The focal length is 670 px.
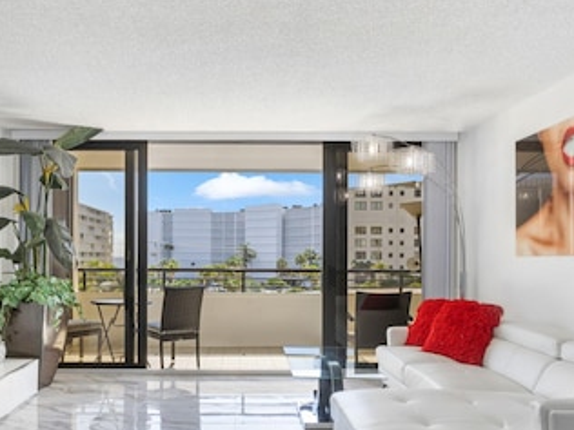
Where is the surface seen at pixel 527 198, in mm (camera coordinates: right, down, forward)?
(1704, -108, 4974)

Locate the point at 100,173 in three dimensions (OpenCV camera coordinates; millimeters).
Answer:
(-1766, -392, 6272)

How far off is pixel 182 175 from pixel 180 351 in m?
2.34

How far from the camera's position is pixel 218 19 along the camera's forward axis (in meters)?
3.28

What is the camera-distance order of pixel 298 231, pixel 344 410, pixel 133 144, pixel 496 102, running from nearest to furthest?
pixel 344 410, pixel 496 102, pixel 133 144, pixel 298 231

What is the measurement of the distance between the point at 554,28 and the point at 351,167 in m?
2.93

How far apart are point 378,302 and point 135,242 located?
229cm

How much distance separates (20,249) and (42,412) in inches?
55.7

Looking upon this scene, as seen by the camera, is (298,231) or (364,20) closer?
(364,20)

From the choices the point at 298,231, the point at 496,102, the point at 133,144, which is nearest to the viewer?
the point at 496,102

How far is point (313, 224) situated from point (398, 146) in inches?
82.8

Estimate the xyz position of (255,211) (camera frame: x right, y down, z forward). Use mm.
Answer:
(-443, -41, 9118)

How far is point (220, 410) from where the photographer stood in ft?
15.5

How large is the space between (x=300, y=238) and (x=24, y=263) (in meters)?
4.12

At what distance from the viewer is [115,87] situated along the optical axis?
14.8ft

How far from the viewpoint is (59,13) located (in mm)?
3149

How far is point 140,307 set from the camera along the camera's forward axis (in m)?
6.24

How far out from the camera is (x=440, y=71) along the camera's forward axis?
14.1 ft

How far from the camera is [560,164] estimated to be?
4.51 metres

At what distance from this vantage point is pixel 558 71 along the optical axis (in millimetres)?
4343

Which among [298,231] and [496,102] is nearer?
[496,102]

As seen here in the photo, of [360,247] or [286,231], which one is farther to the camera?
[286,231]

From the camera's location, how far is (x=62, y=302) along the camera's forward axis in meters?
5.31
